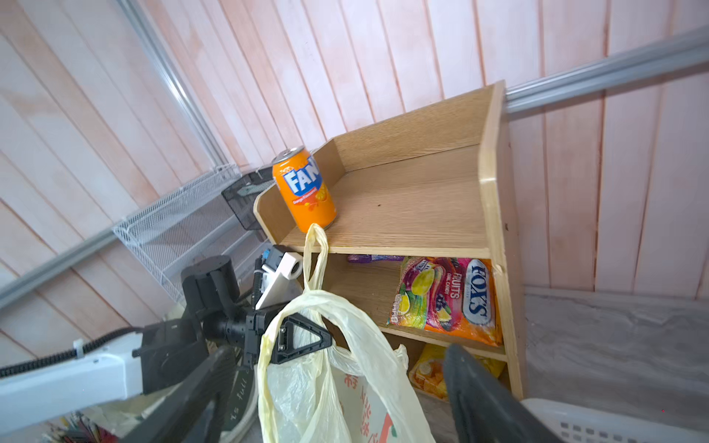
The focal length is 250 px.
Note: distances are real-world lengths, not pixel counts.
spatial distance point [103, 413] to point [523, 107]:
79 cm.
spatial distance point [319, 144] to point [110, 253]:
60 cm.
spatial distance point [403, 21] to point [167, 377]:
62 cm.
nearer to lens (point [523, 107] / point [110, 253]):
Point [523, 107].
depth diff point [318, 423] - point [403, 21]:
-15 cm.
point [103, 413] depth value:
39 cm.
